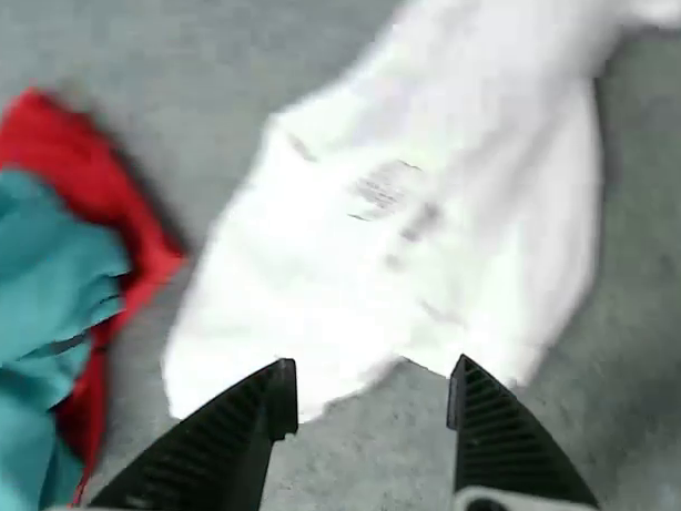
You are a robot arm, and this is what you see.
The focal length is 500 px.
**Which sits further from the lens, the surface at (x=389, y=438) or the surface at (x=459, y=80)?**
the surface at (x=389, y=438)

**Checking: how far is the surface at (x=389, y=438) from the surface at (x=459, y=80)?**
roughly 18.8 cm

**In this picture, how far from the camera is the surface at (x=69, y=217)?**
roughly 26.5 cm

**Would the surface at (x=219, y=438) be farther from the viewpoint than the surface at (x=432, y=386)? Return a boolean.**
false

**Can you tell how far the surface at (x=569, y=152) is from the camera?**
roughly 23.5 cm

